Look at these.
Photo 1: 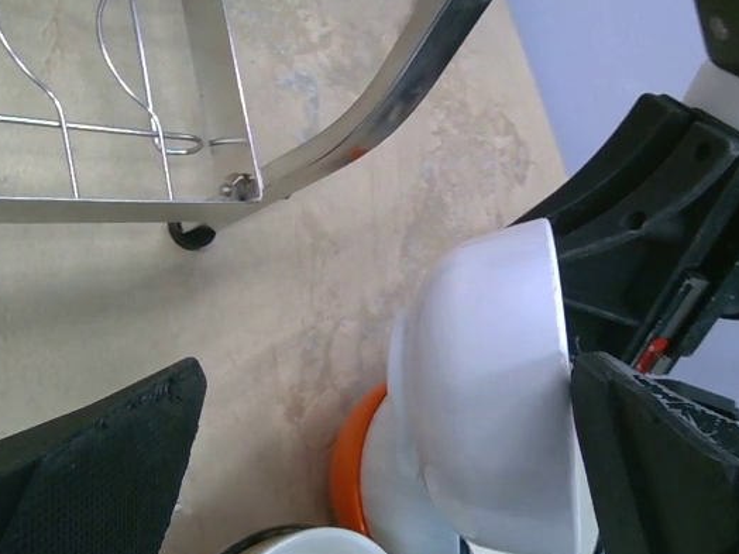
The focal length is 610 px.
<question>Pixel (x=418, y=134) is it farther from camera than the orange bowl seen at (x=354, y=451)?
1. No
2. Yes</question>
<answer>2</answer>
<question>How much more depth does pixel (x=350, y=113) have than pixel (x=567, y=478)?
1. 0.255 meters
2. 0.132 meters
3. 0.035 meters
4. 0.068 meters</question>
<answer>4</answer>
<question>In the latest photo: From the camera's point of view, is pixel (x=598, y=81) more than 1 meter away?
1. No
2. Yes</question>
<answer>1</answer>
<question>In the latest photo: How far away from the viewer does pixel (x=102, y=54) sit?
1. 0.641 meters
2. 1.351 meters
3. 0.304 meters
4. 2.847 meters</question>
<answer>3</answer>
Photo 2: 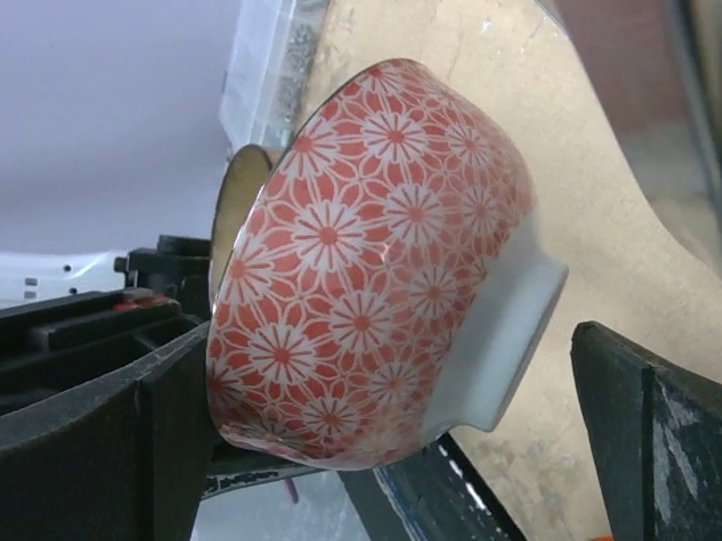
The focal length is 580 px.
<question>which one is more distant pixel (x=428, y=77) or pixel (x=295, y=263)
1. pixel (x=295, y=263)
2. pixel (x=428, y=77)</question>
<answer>2</answer>
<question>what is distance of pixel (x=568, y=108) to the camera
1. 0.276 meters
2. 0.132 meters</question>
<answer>1</answer>
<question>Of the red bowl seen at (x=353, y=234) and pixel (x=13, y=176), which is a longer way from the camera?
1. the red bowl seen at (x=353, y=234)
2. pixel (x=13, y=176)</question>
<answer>2</answer>
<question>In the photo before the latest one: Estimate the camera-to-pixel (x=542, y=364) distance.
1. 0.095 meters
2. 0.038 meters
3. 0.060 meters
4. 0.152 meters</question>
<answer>4</answer>
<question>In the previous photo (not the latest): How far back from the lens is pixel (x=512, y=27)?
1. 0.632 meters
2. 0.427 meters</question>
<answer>1</answer>
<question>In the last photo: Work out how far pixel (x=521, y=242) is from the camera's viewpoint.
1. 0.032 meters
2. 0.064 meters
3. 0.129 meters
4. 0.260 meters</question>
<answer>3</answer>
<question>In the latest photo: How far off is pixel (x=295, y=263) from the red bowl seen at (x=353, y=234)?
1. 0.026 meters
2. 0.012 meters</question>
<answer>2</answer>
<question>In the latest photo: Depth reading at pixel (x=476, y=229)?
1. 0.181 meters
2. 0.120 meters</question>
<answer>2</answer>
